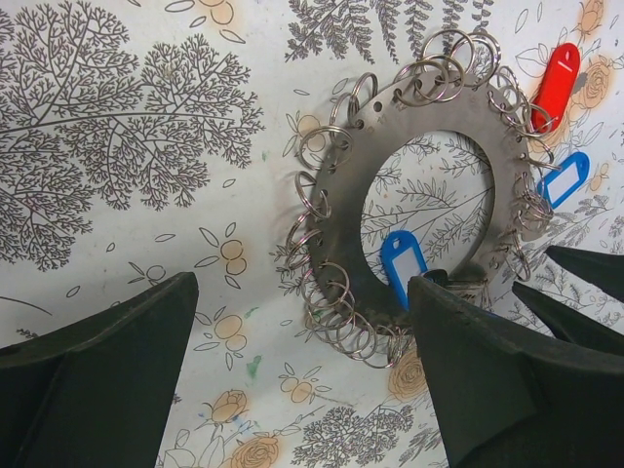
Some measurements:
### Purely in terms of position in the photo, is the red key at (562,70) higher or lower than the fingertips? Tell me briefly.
In the photo, the red key at (562,70) appears higher than the fingertips.

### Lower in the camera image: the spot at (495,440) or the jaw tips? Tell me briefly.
The spot at (495,440) is lower in the camera image.

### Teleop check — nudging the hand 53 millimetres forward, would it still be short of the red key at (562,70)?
Yes.

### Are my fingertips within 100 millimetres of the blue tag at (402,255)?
Yes.

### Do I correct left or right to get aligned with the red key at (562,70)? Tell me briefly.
Right for the red key at (562,70).

